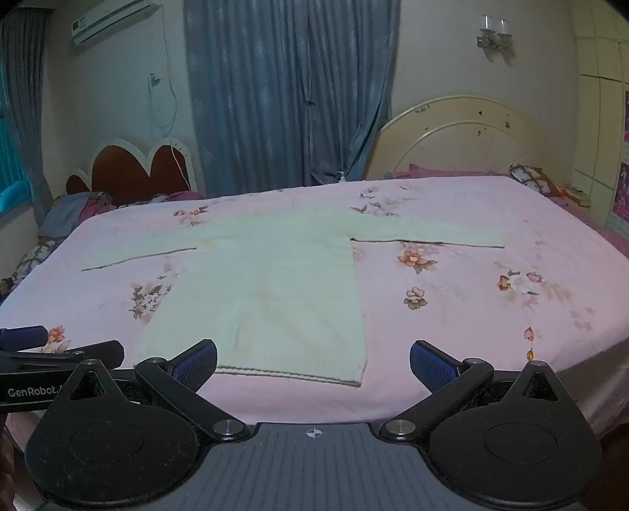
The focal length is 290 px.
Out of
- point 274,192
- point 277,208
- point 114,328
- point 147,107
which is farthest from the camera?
point 147,107

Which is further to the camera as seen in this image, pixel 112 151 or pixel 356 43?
pixel 112 151

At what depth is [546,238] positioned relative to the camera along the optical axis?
598 millimetres

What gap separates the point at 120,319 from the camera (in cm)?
47.9

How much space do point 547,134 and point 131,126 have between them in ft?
11.52

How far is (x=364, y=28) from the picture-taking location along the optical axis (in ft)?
4.77

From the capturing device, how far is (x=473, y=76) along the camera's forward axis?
161.1cm

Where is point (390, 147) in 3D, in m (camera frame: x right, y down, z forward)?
(0.547, -0.888, 1.934)

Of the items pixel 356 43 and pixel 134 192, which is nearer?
pixel 356 43

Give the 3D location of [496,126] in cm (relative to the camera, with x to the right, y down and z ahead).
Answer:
(143.1, -114.2, 178.0)

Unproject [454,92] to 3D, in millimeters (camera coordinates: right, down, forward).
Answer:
(1027, -1316, 1694)

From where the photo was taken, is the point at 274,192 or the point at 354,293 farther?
the point at 274,192

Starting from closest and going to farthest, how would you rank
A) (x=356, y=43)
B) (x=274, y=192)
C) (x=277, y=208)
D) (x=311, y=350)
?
(x=311, y=350) → (x=277, y=208) → (x=274, y=192) → (x=356, y=43)

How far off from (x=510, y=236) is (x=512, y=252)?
9.0cm

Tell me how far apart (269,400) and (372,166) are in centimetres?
196.2

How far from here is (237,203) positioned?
941mm

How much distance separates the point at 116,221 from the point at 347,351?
969mm

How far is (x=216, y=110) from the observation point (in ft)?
5.79

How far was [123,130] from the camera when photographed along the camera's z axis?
1817 mm

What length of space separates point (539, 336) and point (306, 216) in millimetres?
640

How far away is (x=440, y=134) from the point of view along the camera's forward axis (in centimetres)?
185.9

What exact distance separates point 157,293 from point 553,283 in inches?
32.34

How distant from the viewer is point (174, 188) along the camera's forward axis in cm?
205.8
